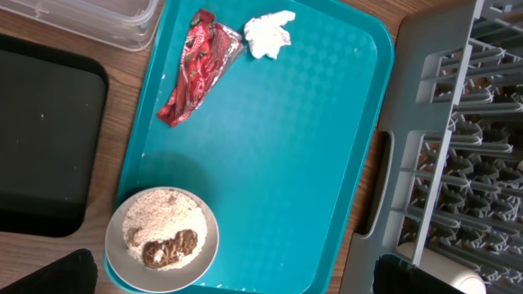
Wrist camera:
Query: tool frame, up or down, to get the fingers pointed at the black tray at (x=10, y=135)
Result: For pointing at the black tray at (x=10, y=135), the required vertical shift in the gripper frame is down.
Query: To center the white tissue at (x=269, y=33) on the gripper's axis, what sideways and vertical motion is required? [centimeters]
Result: You'd move 4 centimeters to the right and 6 centimeters up.
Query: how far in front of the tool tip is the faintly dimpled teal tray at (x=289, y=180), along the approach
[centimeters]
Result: Around 27 centimeters forward.
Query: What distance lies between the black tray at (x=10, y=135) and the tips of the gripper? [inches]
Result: I estimate 13 inches.
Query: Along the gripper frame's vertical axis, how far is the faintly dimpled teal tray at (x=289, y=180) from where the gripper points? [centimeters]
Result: Go 12 centimeters down.
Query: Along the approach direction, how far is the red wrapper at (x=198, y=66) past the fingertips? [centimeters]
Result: Around 27 centimeters forward.
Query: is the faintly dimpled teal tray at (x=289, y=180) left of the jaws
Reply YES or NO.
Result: NO
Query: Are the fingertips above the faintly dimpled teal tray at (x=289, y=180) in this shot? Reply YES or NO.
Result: NO.
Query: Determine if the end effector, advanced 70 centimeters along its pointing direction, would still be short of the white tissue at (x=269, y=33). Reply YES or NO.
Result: NO
